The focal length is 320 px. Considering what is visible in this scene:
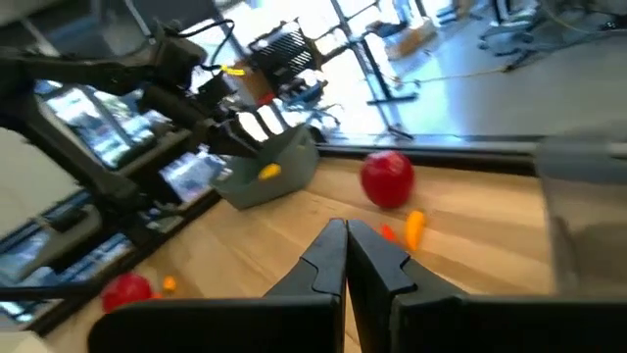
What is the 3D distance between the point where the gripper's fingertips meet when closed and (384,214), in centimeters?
28.5

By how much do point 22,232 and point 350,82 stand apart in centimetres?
351.6

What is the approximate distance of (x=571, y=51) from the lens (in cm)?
243.1

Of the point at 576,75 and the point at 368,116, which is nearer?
the point at 576,75

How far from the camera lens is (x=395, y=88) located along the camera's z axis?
12.214 ft

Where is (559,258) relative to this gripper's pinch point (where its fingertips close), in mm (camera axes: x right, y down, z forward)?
(167, 42, 122)

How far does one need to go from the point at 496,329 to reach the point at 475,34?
4.68 metres

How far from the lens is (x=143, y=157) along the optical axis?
38.61 inches

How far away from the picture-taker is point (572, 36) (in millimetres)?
2585

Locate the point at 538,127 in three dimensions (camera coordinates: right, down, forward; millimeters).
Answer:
(1294, -287, 1859)

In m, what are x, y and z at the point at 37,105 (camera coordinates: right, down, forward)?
(-0.528, -0.133, 0.585)

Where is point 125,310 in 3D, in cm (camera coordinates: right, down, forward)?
(-2.1, 1.4, 3.4)

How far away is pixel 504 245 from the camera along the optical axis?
26.6 centimetres

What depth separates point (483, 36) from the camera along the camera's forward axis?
3594mm

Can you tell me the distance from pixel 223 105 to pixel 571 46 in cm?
304.9

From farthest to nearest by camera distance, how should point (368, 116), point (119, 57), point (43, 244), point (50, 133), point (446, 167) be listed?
1. point (368, 116)
2. point (43, 244)
3. point (50, 133)
4. point (119, 57)
5. point (446, 167)

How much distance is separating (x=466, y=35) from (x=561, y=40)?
1.63 meters

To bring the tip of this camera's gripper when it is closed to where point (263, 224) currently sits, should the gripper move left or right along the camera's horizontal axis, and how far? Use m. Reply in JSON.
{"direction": "left", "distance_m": 0.105}

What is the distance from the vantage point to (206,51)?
52.0 cm

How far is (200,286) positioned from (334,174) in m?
0.28

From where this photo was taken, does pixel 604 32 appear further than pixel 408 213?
Yes

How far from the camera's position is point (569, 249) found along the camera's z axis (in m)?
0.23

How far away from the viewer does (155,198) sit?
984 millimetres

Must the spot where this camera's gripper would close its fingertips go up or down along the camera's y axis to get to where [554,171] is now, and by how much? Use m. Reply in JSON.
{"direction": "up", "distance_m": 0.022}

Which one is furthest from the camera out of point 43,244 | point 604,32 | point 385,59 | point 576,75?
point 385,59

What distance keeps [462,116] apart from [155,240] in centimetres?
236.6

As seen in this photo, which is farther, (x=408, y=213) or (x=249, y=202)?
(x=249, y=202)
